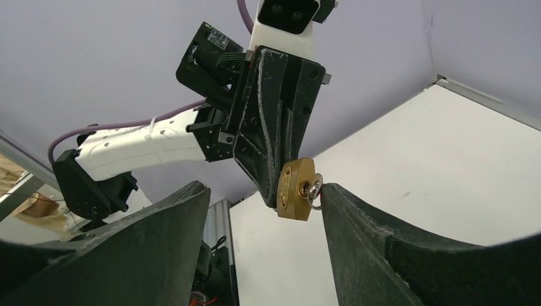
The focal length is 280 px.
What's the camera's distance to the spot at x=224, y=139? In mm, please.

258 mm

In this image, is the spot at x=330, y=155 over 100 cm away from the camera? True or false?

false

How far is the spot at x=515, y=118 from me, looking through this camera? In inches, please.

22.2 in

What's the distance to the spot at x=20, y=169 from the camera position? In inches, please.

47.4 in

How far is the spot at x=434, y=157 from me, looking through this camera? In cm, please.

59.8 cm

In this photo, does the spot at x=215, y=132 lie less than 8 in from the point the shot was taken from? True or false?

false

